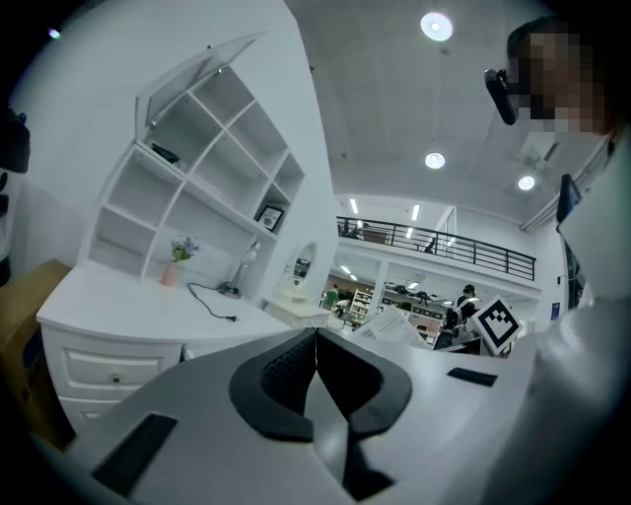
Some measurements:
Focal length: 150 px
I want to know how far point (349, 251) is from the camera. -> 457.2 cm
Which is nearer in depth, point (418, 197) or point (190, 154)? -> point (190, 154)
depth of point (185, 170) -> 57.4 cm
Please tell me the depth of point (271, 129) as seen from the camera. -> 81.4 cm
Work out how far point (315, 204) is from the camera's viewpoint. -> 186.8 cm
